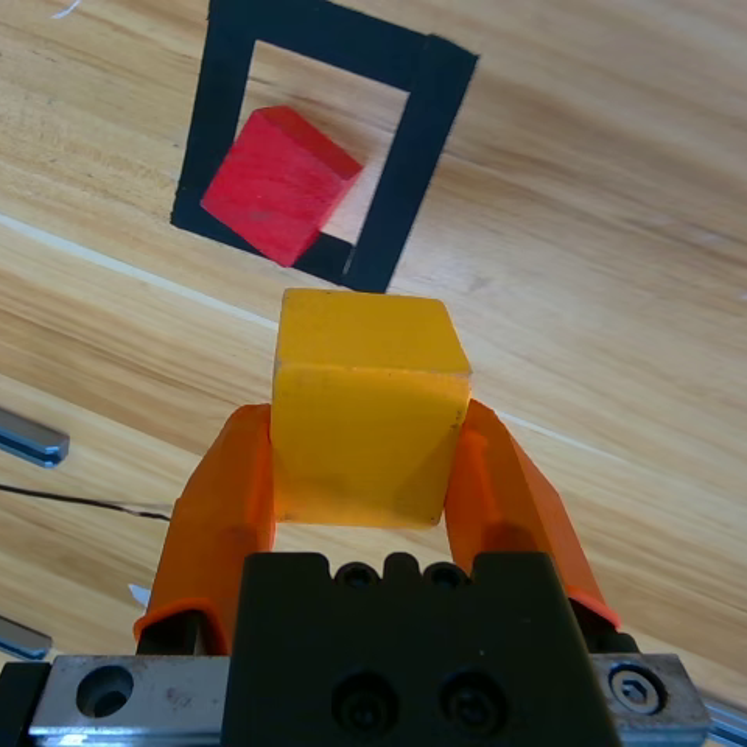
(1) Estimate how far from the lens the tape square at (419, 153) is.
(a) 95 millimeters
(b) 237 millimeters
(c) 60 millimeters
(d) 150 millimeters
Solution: b
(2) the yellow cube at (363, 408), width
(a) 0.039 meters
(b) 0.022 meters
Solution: a
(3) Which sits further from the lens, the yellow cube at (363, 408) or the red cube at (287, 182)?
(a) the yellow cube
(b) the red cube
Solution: b
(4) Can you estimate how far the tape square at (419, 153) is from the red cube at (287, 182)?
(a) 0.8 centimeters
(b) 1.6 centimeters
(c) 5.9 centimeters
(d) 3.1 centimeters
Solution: c
